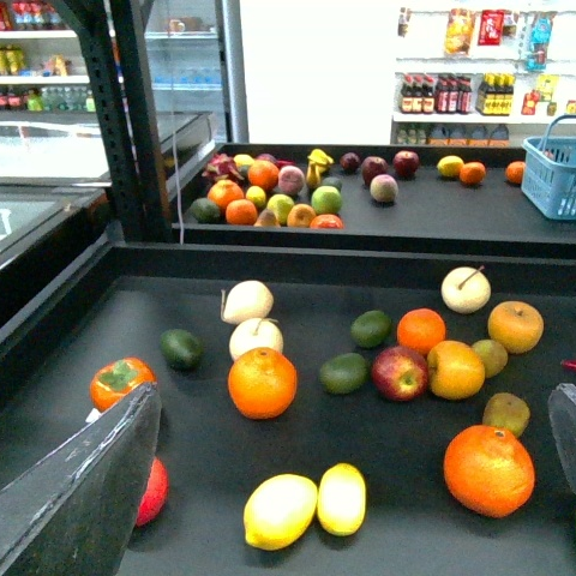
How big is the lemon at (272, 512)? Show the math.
Actual size ≈ 7.7 cm
Endpoints: (244, 512), (315, 512)
Size in the image = 315 - 244 = 71 px
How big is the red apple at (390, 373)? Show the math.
Actual size ≈ 8.1 cm
Endpoints: (371, 373), (427, 373)
Size in the image = 427 - 371 = 56 px
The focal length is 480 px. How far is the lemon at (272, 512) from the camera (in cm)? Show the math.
Depth = focal length × actual size / size in the image = 480 × 7.7 / 71 = 52.1 cm
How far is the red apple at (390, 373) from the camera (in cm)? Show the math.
Depth = focal length × actual size / size in the image = 480 × 8.1 / 56 = 69.4 cm
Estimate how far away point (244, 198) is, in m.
1.342
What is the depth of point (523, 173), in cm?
150.2
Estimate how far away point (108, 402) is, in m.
0.632
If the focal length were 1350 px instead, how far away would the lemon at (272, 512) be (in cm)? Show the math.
Depth = focal length × actual size / size in the image = 1350 × 7.7 / 71 = 146.4 cm
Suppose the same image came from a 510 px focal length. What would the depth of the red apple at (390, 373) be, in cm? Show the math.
Depth = focal length × actual size / size in the image = 510 × 8.1 / 56 = 73.8 cm
